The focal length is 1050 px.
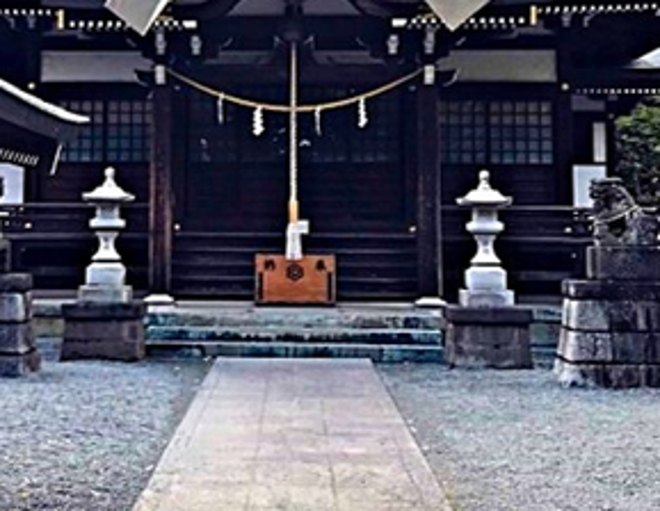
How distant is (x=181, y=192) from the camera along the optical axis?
14329 mm

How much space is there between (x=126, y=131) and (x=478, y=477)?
925 cm

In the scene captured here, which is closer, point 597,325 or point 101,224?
point 597,325

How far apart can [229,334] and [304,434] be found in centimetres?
440

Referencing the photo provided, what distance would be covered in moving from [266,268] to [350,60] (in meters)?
3.28

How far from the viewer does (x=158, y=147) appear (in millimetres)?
13311

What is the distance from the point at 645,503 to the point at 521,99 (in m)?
9.16

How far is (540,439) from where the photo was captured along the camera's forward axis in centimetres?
753

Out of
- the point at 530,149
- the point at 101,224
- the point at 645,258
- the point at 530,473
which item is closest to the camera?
the point at 530,473

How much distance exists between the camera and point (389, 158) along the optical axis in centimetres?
1454

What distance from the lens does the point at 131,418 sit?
318 inches

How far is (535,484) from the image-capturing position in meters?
6.22

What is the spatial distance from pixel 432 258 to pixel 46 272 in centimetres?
500

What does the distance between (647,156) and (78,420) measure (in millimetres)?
12112

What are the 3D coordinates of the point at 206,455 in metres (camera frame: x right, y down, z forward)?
(-0.77, 1.24, 6.72)

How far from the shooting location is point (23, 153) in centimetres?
490

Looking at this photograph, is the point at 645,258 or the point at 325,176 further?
the point at 325,176

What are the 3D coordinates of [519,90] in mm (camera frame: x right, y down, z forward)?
(2562, -2251, 14181)

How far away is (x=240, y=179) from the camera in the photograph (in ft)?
47.6

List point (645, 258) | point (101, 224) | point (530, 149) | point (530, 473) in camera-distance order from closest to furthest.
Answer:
point (530, 473) → point (645, 258) → point (101, 224) → point (530, 149)

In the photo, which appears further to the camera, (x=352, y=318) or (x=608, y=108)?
(x=608, y=108)

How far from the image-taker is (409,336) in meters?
11.6

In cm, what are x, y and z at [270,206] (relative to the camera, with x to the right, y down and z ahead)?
(-82, -69, 1446)
